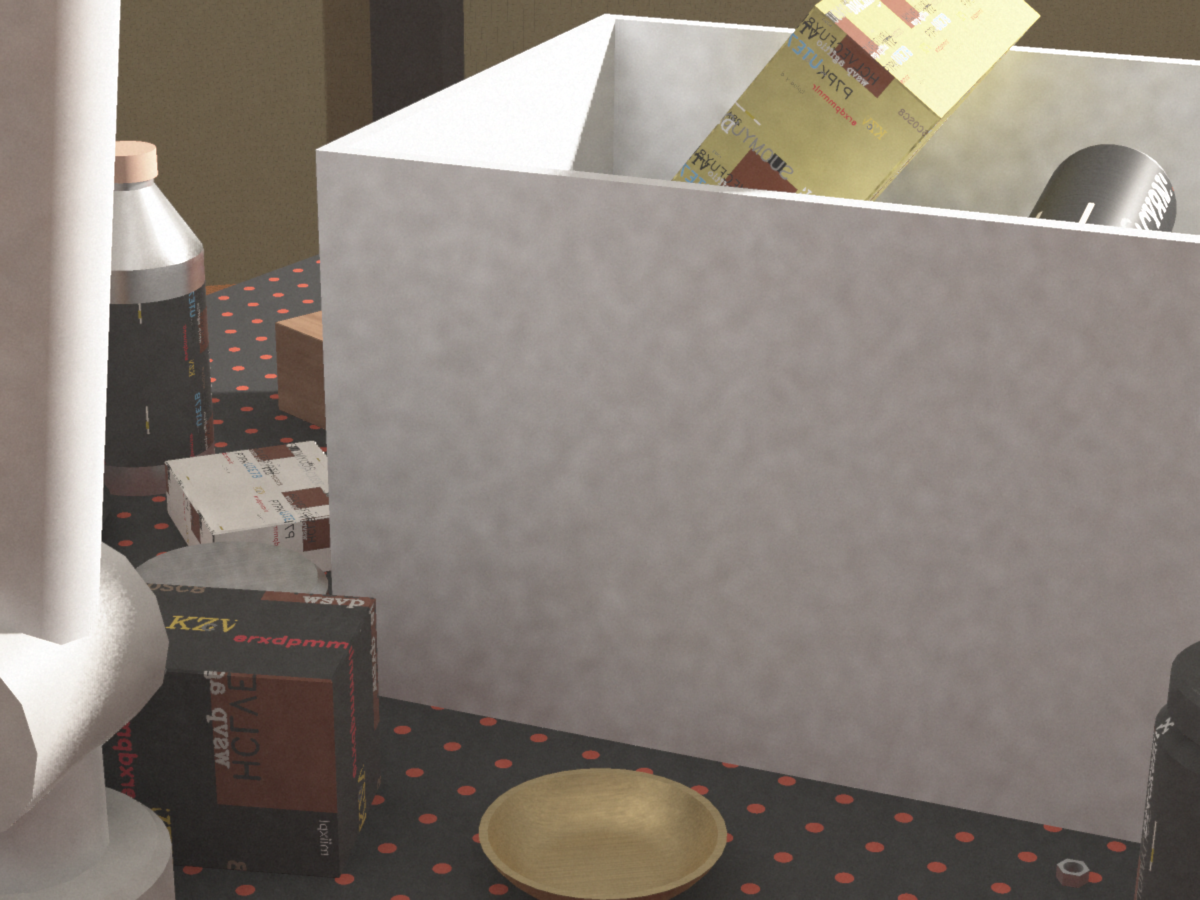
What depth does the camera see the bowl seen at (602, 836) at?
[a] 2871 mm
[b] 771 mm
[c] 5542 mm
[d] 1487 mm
b
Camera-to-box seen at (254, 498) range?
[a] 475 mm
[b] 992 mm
b
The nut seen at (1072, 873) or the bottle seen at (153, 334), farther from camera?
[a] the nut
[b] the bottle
b
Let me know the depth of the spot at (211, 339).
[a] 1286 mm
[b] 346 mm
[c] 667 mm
a
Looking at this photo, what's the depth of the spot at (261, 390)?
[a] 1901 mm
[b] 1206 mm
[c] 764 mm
b
